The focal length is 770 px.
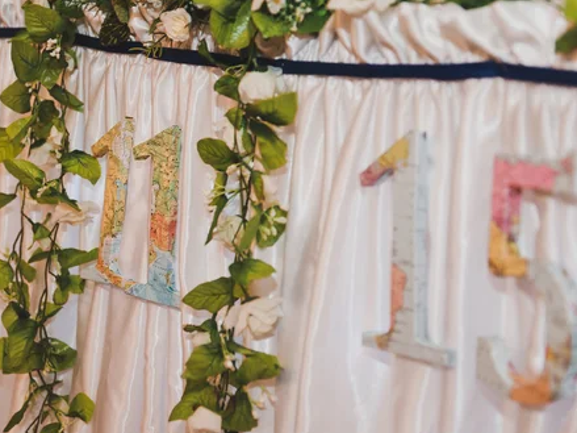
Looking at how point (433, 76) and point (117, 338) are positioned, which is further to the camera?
point (117, 338)

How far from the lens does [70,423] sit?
1.40 m

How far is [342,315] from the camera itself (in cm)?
107

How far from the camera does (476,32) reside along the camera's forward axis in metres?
0.91

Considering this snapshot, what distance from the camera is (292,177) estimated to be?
1.12m

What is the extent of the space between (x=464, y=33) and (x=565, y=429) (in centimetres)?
48

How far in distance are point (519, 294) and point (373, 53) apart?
360 mm

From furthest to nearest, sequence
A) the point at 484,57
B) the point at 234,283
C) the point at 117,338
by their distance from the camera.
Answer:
the point at 117,338 > the point at 234,283 > the point at 484,57

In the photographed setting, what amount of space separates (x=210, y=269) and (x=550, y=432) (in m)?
0.56

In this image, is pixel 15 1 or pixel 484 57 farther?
pixel 15 1

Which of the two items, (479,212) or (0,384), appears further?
(0,384)

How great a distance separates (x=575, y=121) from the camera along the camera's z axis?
0.88 m

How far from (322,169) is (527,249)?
0.31m

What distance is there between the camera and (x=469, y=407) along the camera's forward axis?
99cm

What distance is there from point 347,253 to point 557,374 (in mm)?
314

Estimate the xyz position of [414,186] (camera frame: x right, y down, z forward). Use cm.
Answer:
(16, -4, 97)

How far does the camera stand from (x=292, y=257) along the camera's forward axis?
1.13 m

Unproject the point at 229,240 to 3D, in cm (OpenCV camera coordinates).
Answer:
(-9, 3, 114)

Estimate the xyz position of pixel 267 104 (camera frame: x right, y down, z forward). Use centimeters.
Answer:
(-3, -15, 105)

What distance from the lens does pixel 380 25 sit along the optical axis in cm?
98

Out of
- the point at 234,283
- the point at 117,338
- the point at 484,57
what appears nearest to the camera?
the point at 484,57

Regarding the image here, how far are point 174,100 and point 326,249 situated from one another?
41cm

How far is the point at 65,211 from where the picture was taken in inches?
54.3
